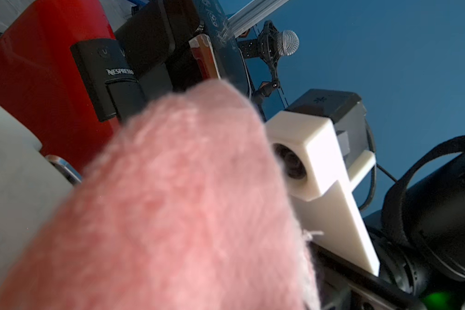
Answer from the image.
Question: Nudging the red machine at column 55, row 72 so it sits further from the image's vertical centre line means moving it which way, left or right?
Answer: left

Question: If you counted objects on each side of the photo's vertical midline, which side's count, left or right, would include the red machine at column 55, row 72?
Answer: left

